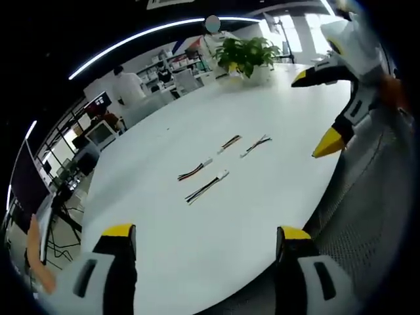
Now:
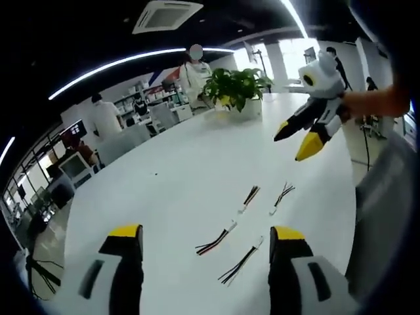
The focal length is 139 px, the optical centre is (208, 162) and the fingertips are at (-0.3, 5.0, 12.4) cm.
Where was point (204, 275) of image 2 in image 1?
[177, 195]
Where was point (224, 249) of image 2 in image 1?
[196, 177]
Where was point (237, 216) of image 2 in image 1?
[214, 155]
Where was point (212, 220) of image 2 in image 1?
[196, 155]
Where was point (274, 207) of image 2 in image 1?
[246, 152]
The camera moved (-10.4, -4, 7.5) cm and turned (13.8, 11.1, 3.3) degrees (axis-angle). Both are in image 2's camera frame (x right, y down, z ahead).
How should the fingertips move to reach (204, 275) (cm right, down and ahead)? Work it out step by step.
Match in image 1: (177, 195)
Lens distortion: large, but it mostly cancels out here
Corrected for the turn = (177, 195) rotated by (-13.8, -11.1, -3.3) degrees = (146, 240)
Parallax in x = 146 − 204 = -58 px
Pixels from centre = 146 − 208 = -62 px
Depth = (focal length × move right − pixels from centre × move ahead) ÷ parallax = (139 × (-10.4) − (-62) × 7.5) ÷ (-58) = (-1445.6 − (-465)) ÷ (-58) = -980.6 ÷ (-58) = 16.9 cm
Right of the camera ≈ -0.7 cm
Down from the camera ≈ 18.4 cm
Offset = (right, down, depth) − fingertips = (-0.7, 18.4, 16.9) − (-0.3, 5.0, 12.4) = (-0.4, 13.4, 4.5) cm
Is that point where the fingertips would close? no
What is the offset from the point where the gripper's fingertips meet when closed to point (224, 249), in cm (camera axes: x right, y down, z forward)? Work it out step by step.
Match in image 1: (196, 177)
Lens distortion: large, but it mostly cancels out here
Corrected for the turn = (196, 177) rotated by (-13.8, -11.1, -3.3) degrees = (168, 215)
Parallax in x = 168 − 224 = -56 px
Pixels from centre = 168 − 208 = -40 px
Depth = (focal length × move right − pixels from centre × move ahead) ÷ parallax = (139 × (-10.4) − (-40) × 7.5) ÷ (-56) = (-1445.6 − (-300)) ÷ (-56) = -1145.6 ÷ (-56) = 20.5 cm
Right of the camera ≈ 2.7 cm
Down from the camera ≈ 15.0 cm
Offset = (right, down, depth) − fingertips = (2.7, 15.0, 20.5) − (-0.3, 5.0, 12.4) = (3.0, 10.0, 8.1) cm
Is that point where the fingertips would close? no
